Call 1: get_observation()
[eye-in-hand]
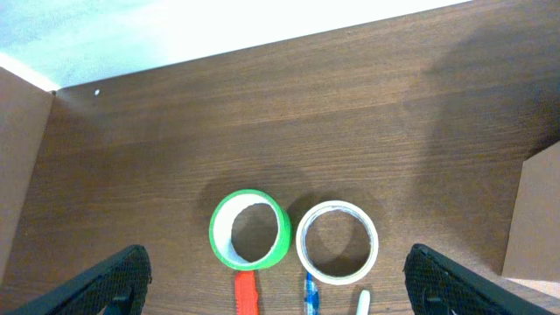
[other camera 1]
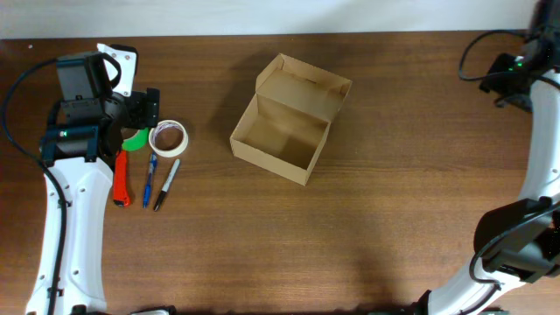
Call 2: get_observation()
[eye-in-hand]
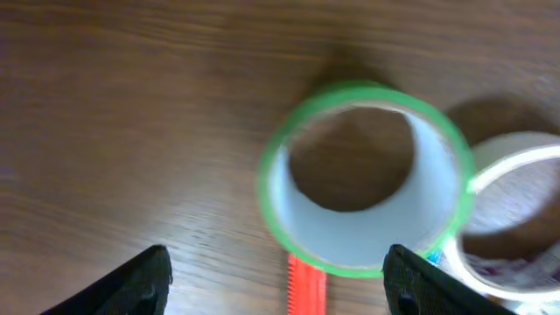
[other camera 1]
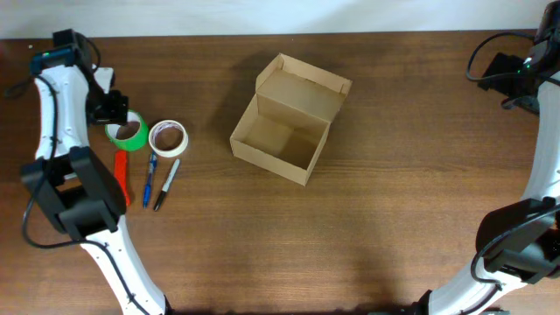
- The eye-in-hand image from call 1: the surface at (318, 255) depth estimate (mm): 342
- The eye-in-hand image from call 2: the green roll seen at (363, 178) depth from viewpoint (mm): 175
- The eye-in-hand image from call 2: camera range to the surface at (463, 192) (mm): 113
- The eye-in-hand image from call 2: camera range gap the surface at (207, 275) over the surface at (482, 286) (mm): 55
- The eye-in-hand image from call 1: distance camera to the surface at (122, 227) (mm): 423
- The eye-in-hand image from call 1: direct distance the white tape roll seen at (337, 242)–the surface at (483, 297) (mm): 291
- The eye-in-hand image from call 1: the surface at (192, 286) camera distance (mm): 367
